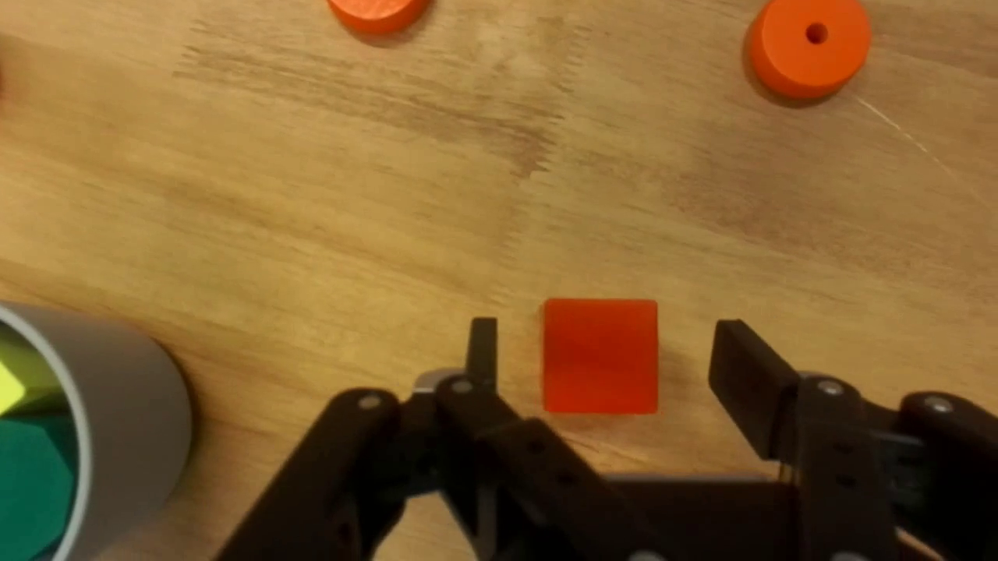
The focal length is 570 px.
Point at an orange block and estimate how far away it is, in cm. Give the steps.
Location: (601, 357)
Opposite edges: (542, 356), (658, 356)
Size in pixels = 658 - 542 = 116 px
Real size ≈ 3.3 cm
Distance = focal length * real size / size in pixels = 570 * 3.3 / 116 = 16.2 cm
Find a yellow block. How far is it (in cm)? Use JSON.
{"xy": [12, 390], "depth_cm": 15.5}
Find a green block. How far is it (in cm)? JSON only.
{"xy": [30, 483], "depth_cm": 15.1}
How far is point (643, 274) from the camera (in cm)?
19.3
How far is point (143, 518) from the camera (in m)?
0.17
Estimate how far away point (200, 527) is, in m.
0.19
